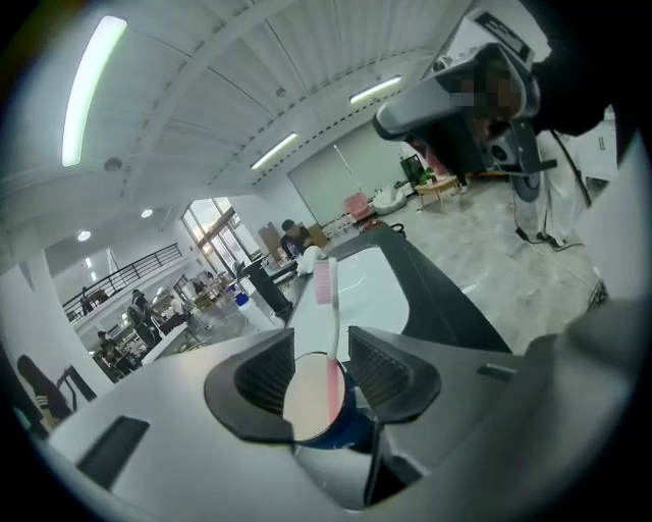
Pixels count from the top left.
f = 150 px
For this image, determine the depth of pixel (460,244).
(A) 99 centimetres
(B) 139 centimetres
(B) 139 centimetres
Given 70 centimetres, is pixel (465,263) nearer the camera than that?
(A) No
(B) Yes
(A) No
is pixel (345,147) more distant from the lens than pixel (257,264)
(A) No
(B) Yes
(B) Yes
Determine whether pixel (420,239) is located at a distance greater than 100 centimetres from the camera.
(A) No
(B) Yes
(B) Yes
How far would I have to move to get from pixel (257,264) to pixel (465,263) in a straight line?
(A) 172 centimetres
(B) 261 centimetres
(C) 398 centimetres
(A) 172 centimetres
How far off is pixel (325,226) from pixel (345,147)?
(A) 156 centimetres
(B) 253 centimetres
(B) 253 centimetres
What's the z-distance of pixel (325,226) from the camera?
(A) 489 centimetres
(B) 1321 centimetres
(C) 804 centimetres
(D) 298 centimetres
(A) 489 centimetres
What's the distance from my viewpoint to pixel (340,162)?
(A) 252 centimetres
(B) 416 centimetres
(B) 416 centimetres
